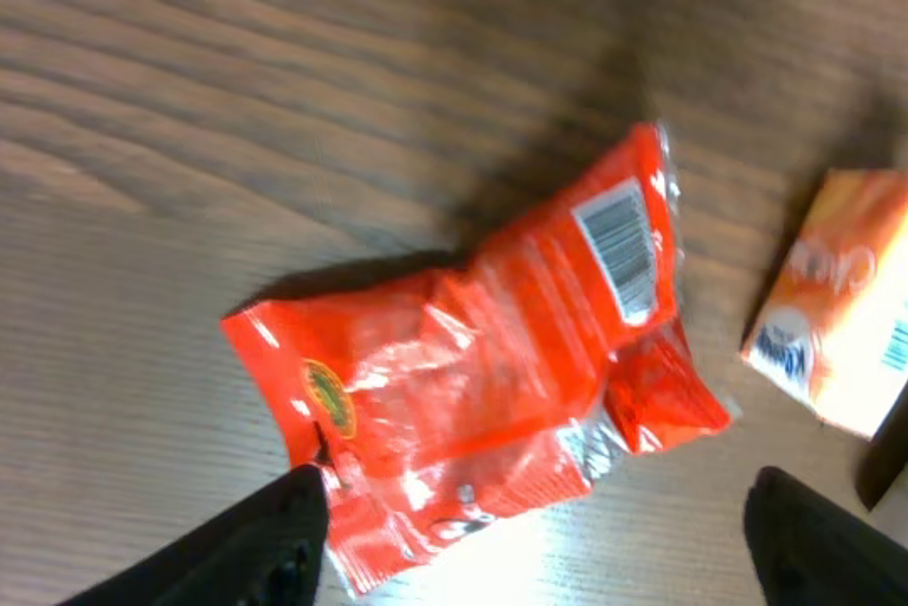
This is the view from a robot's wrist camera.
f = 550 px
### If the image is given a quarter turn clockwise, would the barcode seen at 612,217 end up below or above the red snack packet seen at 466,386? Answer in JSON.
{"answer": "below"}

### If you scanned the image starting at its left edge, which would you reach last, the barcode or the red snack packet seen at 466,386? Answer in JSON.
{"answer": "the barcode"}

### If you crop this photo from the bottom edge upward, is the barcode the last of the two to be cut away, compared with the red snack packet seen at 466,386? Answer in JSON.
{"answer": "yes"}

### After rotating the image 180 degrees, would the barcode be shown lower than the red snack packet seen at 466,386? Answer in JSON.
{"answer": "yes"}

